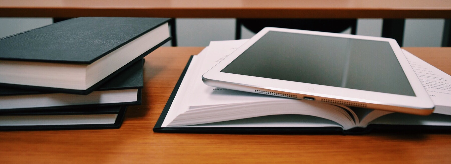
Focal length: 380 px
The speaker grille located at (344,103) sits 209 millimetres from the camera.
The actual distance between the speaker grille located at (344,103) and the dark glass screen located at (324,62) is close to 55 millimetres.
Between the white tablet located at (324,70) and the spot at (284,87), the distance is 38 millimetres.
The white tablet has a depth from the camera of 241 millimetres.
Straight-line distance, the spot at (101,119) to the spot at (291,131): 119 millimetres.
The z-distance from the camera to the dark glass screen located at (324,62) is 258 millimetres.
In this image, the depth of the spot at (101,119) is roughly 238 millimetres.
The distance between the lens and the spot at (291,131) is 227 millimetres.
